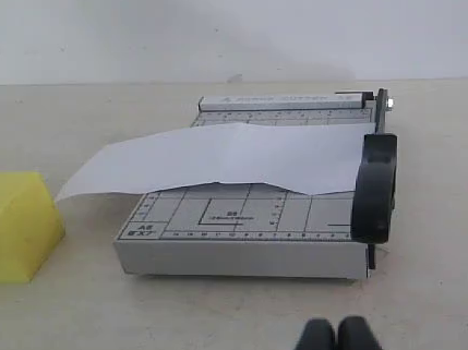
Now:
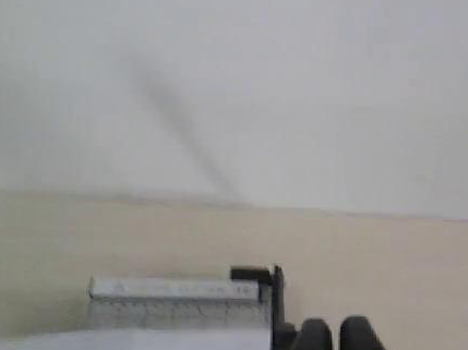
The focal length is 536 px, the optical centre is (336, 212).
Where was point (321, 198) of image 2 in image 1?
[427, 62]
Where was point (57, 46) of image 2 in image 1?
out of view
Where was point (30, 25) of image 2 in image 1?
out of view
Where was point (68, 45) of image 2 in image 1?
out of view
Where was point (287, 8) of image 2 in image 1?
out of view
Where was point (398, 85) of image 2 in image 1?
out of view
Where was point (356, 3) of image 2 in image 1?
out of view
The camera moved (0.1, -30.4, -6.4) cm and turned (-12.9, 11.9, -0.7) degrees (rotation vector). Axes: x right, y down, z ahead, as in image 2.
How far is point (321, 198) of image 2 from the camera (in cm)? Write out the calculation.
Same point in image 1: (427, 62)
Lens distortion: small
Without the rotation = (427, 62) rotated by (12.9, -11.9, 0.7) degrees = (320, -76)
Parallax in y = -76 - 198 = -274 px
Pixels from centre = -76 - 212 = -288 px
Depth = (focal length × move down - pixels from centre × move ahead) / parallax = (536 × (-30.4) - (-288) × (-6.4)) / (-274) = (-16294.4 - 1843.2) / (-274) = -18137.6 / (-274) = 66.2 cm
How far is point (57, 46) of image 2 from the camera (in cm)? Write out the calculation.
Same point in image 1: out of view, so can't triangulate
Depth by eye ≈ 50.1 cm
